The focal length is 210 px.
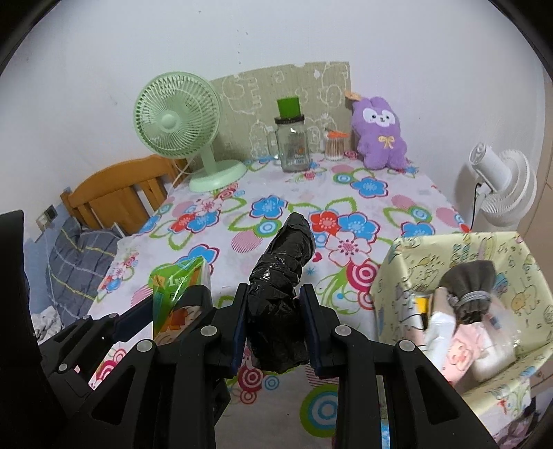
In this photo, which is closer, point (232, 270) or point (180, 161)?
point (232, 270)

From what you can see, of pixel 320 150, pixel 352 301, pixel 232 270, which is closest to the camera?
pixel 352 301

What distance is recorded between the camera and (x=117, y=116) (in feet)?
1.781

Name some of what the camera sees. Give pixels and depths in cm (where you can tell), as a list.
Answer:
- grey pouch (470, 294)
- white fan (500, 182)
- black plastic roll (282, 286): 11.0 cm
- yellow patterned box (408, 262)
- purple plush toy (380, 133): 43.5 cm

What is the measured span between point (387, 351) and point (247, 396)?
6.74 inches

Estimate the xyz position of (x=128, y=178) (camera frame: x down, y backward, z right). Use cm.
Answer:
(-23.8, -69.0, -59.0)

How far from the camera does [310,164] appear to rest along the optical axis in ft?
1.706

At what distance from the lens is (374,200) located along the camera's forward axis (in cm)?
37.7

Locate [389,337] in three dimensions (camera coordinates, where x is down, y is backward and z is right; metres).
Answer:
(0.080, -0.139, 0.091)

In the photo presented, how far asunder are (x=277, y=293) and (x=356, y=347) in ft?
0.162

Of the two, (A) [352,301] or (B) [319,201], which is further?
(B) [319,201]

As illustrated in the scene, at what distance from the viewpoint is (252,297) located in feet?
0.336

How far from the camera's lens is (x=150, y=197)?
753 mm

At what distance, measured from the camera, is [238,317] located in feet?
0.289

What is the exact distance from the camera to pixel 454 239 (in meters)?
0.149

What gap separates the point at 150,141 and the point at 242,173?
0.870ft

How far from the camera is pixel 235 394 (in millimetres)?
173

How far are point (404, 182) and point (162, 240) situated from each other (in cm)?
54.7
